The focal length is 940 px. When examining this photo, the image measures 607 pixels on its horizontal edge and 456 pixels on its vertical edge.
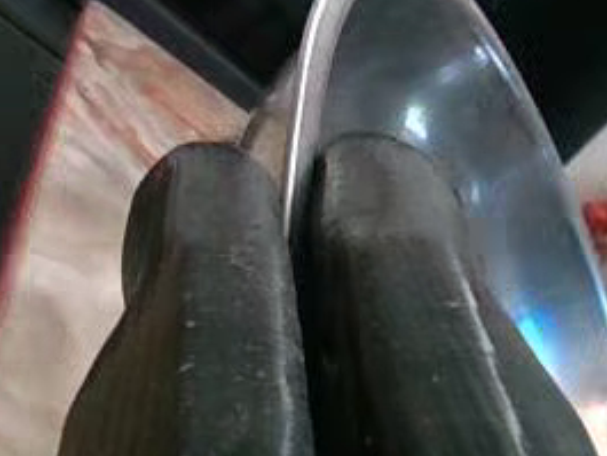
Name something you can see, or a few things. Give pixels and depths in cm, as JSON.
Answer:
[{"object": "plate", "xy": [489, 145], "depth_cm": 22.2}]

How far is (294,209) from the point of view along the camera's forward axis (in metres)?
0.098

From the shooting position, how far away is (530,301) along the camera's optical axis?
0.234m

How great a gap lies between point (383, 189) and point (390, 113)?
110 millimetres

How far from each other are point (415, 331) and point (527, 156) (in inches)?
6.65

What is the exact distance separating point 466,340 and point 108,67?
65.3cm

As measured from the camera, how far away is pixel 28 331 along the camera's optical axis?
36.0 centimetres

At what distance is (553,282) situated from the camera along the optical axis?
0.236 m

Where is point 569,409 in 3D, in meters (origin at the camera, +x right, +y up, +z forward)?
(0.019, -0.013, 0.069)

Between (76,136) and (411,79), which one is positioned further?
(76,136)

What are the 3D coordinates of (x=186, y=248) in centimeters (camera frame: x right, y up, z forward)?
(-0.9, -0.2, 7.2)

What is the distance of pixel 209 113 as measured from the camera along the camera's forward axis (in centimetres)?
77.3

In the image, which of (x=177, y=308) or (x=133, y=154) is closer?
(x=177, y=308)

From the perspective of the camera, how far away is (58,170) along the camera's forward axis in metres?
0.490

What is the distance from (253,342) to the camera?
0.211 ft

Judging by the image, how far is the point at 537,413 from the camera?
6.5 centimetres
